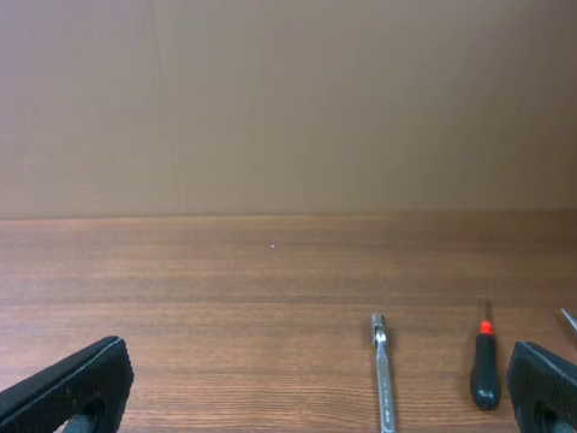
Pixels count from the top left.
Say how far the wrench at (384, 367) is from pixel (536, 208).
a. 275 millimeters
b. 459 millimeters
b
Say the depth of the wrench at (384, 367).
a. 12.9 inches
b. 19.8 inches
a
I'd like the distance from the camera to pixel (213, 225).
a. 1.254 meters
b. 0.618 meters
b
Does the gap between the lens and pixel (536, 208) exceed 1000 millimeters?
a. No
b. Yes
a
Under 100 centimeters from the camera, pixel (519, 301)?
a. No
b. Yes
b
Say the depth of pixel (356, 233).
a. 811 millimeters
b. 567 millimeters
b
